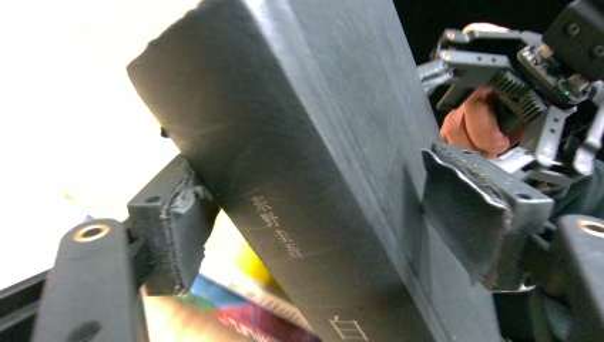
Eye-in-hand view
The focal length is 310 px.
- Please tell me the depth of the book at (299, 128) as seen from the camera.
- 65 millimetres or so.
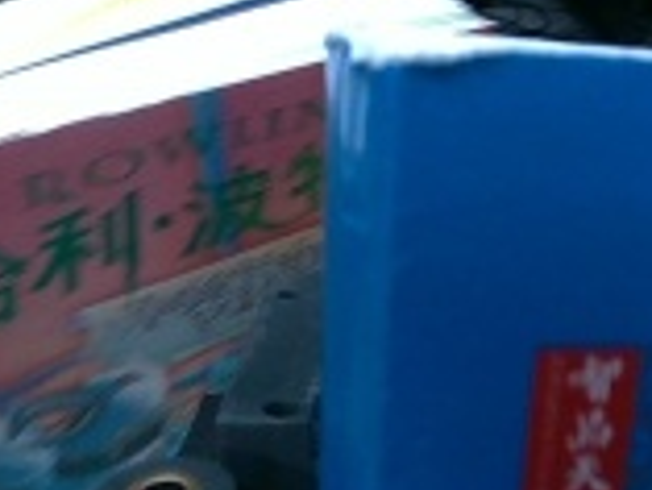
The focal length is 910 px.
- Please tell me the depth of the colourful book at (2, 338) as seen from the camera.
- 202 millimetres or so.
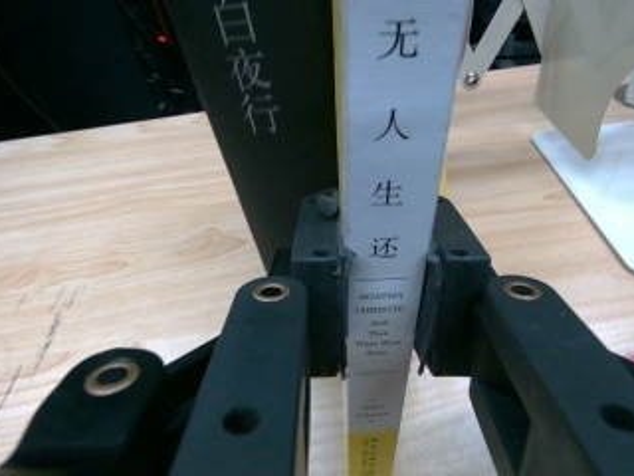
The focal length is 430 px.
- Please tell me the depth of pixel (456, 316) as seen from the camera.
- 84 millimetres or so.
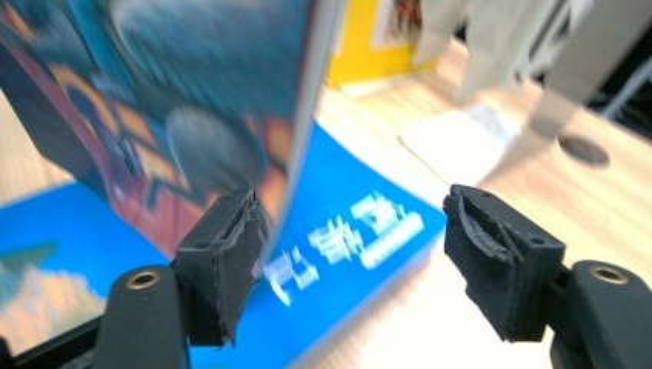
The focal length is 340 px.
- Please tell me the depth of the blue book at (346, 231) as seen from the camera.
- 193 millimetres or so.
